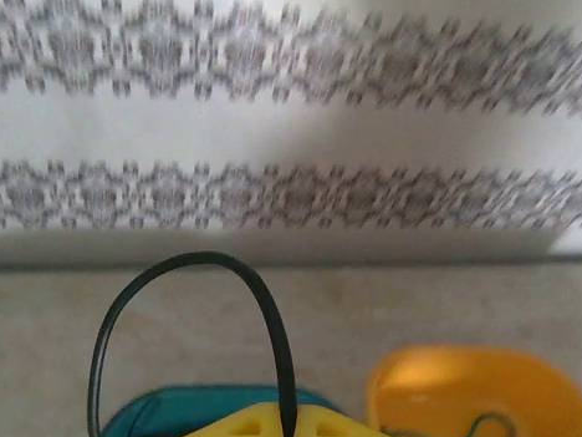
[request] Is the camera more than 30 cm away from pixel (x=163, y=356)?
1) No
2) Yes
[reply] 2
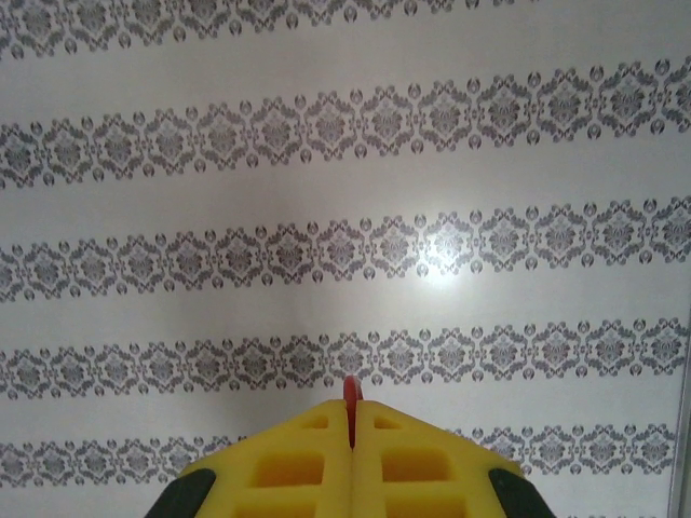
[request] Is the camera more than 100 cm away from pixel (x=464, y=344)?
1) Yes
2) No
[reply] 2
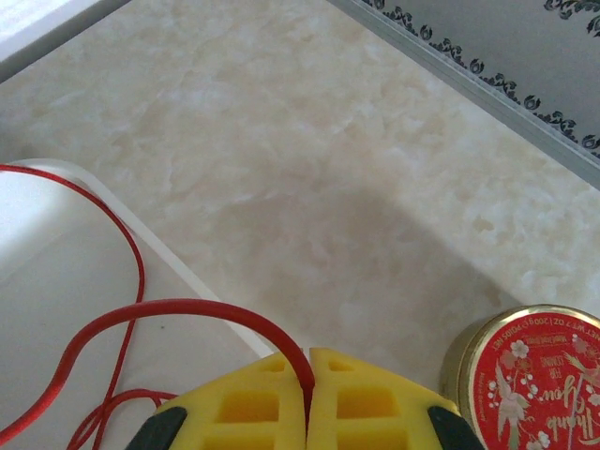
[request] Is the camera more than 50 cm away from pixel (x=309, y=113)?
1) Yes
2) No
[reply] 2
